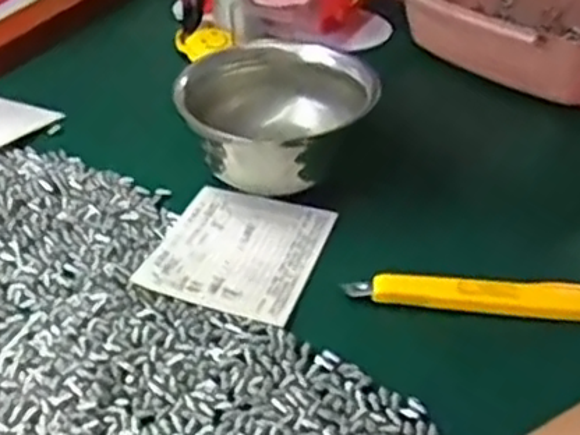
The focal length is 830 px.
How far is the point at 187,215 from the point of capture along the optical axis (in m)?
0.510

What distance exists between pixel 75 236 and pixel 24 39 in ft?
1.200

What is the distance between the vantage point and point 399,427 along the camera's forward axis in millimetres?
384

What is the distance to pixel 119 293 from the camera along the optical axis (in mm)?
450

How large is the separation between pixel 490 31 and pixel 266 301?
0.267m

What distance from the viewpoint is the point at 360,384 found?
1.323 ft

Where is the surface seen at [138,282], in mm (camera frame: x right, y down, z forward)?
(-84, 36, 456)

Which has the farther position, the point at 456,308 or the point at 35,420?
the point at 456,308

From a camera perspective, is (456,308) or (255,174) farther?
(255,174)

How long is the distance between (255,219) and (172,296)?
8.3cm

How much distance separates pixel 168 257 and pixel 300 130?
0.133 meters

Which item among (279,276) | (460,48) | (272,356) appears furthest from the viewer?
(460,48)

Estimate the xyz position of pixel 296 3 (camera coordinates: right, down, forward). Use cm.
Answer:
(0.5, -16.7, 64.8)

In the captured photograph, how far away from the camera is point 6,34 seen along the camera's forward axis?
783mm

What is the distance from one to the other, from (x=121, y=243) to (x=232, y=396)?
13.6 cm

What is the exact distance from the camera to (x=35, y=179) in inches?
20.76

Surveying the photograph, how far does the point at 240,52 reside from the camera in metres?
0.546

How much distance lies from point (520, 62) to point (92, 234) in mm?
326

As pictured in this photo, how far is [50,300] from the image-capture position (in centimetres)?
45.2

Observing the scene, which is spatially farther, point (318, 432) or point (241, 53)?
point (241, 53)

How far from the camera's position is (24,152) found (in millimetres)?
571

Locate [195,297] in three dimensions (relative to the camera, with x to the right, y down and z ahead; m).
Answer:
(-0.051, 0.044, 0.452)

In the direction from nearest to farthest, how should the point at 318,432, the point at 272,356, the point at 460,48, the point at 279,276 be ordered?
the point at 318,432, the point at 272,356, the point at 279,276, the point at 460,48
